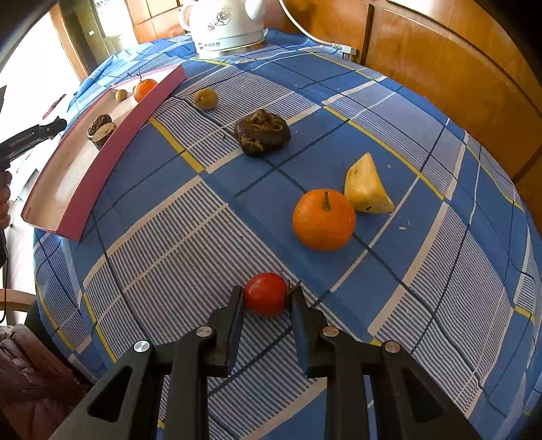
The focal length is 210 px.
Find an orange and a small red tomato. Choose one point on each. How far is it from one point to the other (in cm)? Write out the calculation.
Orange: at (324, 216), depth: about 11.2 cm
Small red tomato: at (266, 289), depth: about 10.9 cm
Difference in the image plane: about 5.1 cm
Depth difference = 11.2 - 10.9 = 0.3 cm
Distance = sqrt(difference in the image plane^2 + depth difference^2) = sqrt(5.1^2 + 0.3^2) = 5.1 cm
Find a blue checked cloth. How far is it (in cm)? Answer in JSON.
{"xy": [189, 217], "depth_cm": 14.8}
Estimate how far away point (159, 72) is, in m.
0.232
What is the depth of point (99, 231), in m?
0.145
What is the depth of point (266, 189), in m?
0.156
